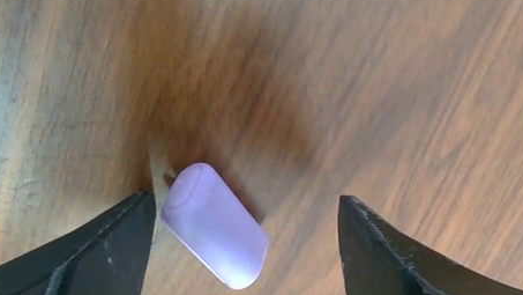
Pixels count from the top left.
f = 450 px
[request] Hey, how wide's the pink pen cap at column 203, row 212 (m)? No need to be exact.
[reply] Around 0.02m.
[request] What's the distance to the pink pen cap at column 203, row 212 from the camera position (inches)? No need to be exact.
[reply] Around 5in.
